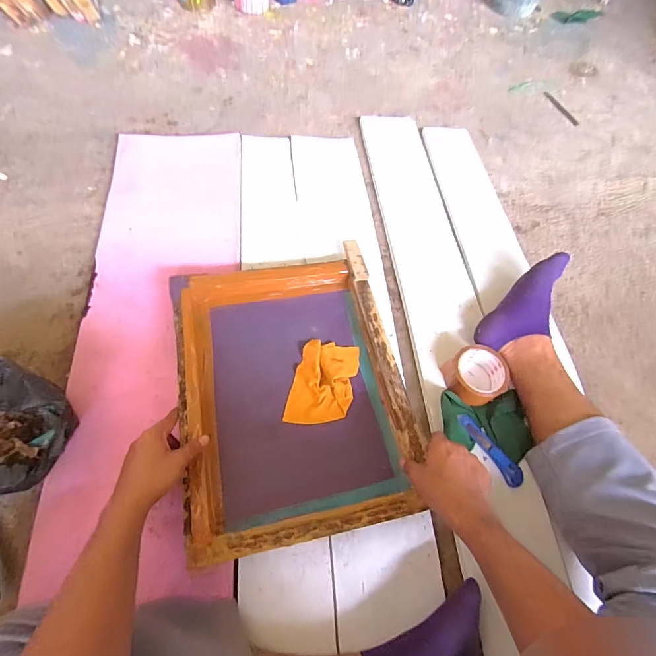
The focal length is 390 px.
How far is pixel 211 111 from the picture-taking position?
942 mm

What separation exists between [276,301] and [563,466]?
0.528 meters

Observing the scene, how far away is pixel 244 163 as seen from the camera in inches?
34.08

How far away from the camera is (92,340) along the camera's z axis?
66.6cm

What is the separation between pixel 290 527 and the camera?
0.533 metres

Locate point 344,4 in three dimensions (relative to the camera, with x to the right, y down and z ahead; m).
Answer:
(0.051, -0.971, 1.167)

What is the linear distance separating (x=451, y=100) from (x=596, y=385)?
804 millimetres

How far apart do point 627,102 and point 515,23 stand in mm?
435

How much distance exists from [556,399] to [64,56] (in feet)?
4.393

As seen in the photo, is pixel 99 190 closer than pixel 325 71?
Yes

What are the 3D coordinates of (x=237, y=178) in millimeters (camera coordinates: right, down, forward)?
(-198, -326, 848)

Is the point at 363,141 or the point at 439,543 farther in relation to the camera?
the point at 363,141

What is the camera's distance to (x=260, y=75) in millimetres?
1006

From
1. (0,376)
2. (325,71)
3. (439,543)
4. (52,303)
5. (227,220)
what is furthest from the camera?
(325,71)

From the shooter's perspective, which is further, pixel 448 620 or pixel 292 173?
pixel 292 173

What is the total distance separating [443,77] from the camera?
107.5cm

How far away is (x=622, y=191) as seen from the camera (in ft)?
3.102

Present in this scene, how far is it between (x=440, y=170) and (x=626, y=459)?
689 mm

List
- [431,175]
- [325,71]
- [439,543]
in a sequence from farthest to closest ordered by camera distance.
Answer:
[325,71] > [431,175] > [439,543]

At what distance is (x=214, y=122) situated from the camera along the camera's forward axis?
932 millimetres

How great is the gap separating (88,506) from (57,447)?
4.53 inches

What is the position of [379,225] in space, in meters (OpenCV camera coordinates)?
(0.111, -0.222, 0.842)

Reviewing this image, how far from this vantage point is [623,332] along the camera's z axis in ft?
2.540
